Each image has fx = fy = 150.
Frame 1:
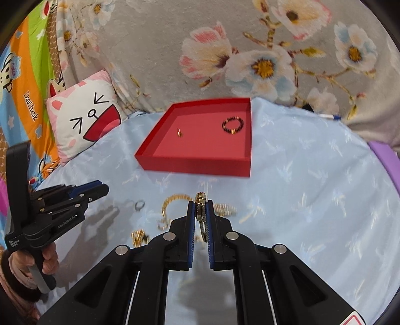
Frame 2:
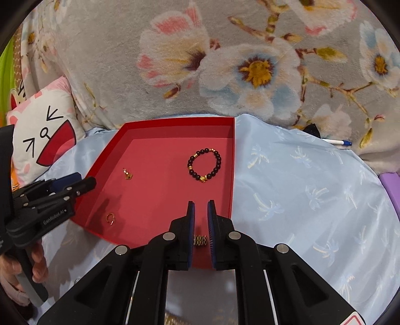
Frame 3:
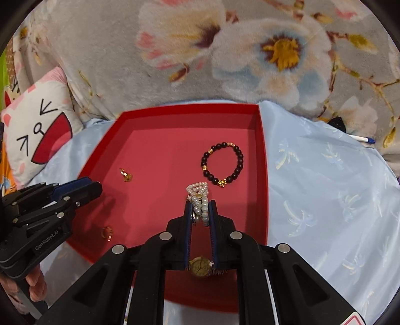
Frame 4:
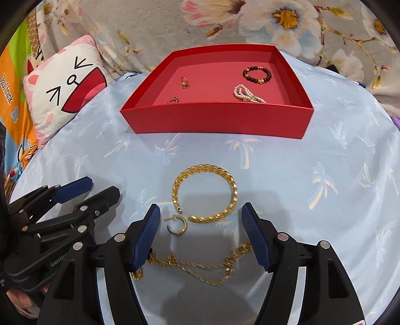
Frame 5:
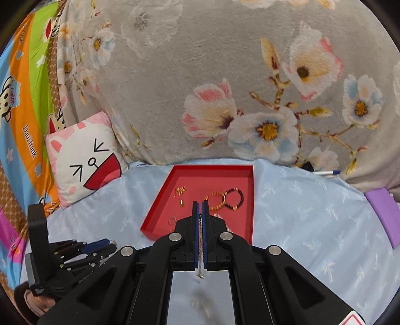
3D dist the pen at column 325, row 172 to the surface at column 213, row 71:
462 millimeters
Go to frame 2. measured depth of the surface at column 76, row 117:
450 millimeters
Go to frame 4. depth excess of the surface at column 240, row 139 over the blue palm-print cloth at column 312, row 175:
44 millimeters
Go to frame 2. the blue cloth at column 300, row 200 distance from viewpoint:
193 millimeters
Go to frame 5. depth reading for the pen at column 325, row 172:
393 millimeters
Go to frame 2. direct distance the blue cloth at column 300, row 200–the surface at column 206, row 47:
309 millimeters
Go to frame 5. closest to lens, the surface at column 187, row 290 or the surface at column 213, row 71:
the surface at column 187, row 290
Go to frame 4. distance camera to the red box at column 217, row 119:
166 millimeters
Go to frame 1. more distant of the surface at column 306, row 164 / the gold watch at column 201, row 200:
the surface at column 306, row 164
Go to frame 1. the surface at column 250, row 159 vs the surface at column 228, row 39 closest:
the surface at column 250, row 159
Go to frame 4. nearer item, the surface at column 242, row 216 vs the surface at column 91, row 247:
the surface at column 91, row 247
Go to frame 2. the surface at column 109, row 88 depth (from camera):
340 millimeters
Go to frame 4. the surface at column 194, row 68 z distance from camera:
306 millimeters
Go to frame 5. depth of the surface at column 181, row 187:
468 millimeters
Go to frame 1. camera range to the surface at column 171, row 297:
144 millimeters
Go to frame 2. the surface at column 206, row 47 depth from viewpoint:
227 millimeters
